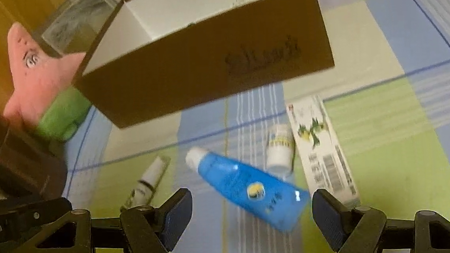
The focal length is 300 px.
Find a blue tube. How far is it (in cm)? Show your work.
Pixel: (267, 197)
Edges: (236, 203), (253, 166)
Size in the image = √((253 − 236)² + (203 − 166)²) = 41 px
True size ≈ 4.1 cm
Distance from the camera = focal length × true size / size in the image = 300 × 4.1 / 41 = 30.0 cm
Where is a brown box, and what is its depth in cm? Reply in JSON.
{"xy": [232, 23], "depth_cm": 29.6}
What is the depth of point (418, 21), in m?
0.340
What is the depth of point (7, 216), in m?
0.152
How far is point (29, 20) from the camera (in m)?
0.503
